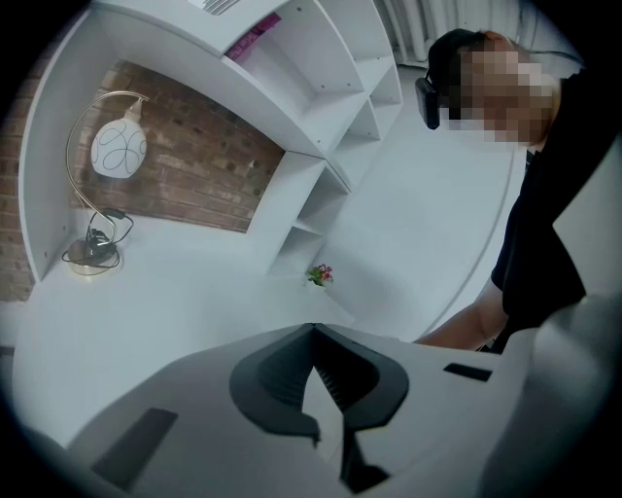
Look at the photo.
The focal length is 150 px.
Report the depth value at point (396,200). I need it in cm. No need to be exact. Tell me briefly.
The camera is 75 centimetres from point (396,200).
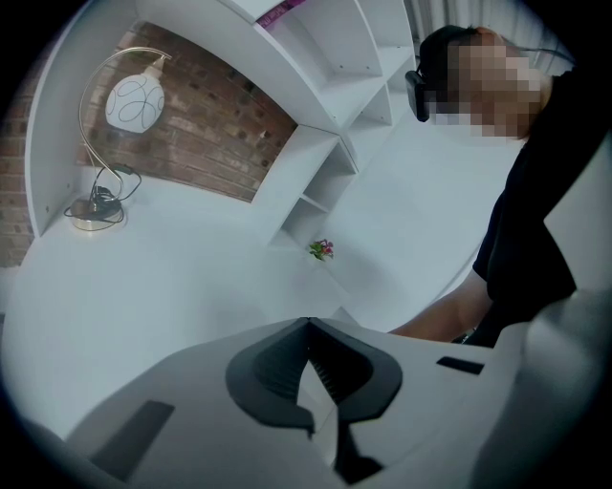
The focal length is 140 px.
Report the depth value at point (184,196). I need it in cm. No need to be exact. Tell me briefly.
The camera is 42 centimetres from point (184,196).
